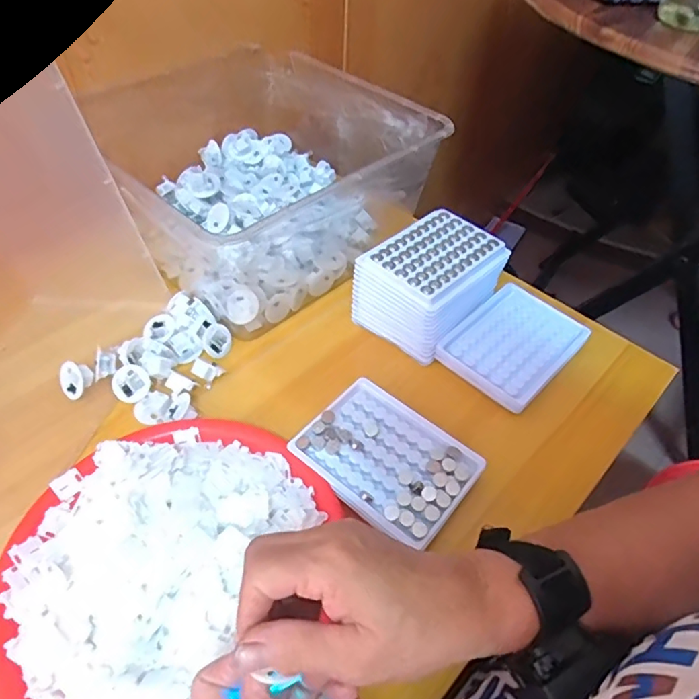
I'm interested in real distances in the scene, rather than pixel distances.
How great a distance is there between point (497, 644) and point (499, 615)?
0.014 m

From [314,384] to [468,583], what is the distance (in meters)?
0.269

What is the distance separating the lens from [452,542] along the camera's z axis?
38.9 centimetres

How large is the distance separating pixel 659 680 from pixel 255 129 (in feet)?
2.201

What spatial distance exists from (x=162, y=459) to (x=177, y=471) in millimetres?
15

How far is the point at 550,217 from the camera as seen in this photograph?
1.446 m

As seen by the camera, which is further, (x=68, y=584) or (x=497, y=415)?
(x=497, y=415)

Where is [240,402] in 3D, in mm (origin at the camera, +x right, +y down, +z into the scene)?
(-101, 49, 490)

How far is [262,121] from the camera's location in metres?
0.687

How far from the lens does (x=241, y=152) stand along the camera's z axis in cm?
64.7

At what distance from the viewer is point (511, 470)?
0.443m

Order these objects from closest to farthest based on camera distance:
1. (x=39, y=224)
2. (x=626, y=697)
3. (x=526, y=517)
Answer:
(x=626, y=697)
(x=526, y=517)
(x=39, y=224)

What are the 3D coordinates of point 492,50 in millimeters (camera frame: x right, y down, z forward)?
(291, -605, 1074)

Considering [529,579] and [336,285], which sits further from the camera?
[336,285]

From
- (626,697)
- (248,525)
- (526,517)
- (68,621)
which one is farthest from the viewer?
(526,517)

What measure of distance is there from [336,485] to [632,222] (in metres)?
1.344

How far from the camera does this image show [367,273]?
500mm

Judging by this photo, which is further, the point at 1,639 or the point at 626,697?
the point at 1,639

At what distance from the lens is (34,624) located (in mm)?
327

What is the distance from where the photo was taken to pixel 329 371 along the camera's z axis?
1.713 feet

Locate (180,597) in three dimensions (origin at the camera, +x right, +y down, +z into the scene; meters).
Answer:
(-0.109, 0.160, 0.342)

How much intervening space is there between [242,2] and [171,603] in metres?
0.616

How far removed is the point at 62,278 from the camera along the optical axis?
0.548 meters
